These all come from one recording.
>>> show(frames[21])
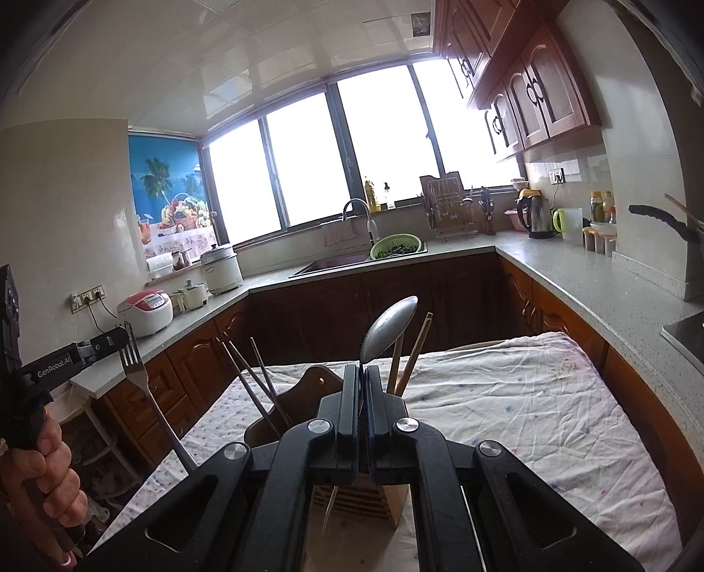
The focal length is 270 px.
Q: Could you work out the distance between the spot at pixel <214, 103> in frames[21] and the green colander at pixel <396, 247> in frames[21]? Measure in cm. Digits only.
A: 186.9
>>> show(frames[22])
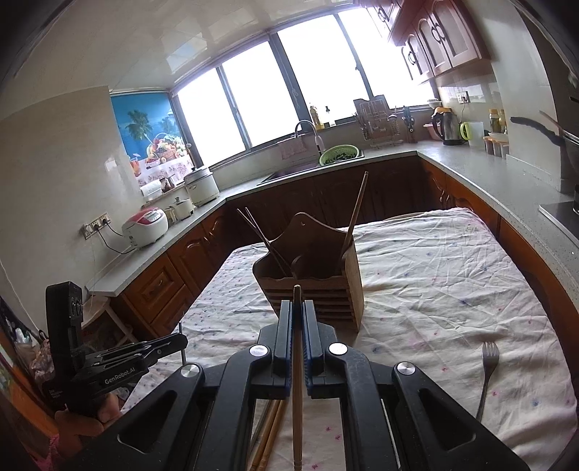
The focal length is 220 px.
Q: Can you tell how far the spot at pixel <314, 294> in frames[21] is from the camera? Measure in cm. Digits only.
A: 148.9
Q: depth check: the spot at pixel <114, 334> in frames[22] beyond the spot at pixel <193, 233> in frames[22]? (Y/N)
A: N.
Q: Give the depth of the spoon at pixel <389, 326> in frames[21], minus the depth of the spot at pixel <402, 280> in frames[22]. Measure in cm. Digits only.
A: -26.7
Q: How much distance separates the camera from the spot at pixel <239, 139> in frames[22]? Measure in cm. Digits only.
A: 212.8
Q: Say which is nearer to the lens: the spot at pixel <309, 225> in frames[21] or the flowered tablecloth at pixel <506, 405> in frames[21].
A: flowered tablecloth at pixel <506, 405> in frames[21]
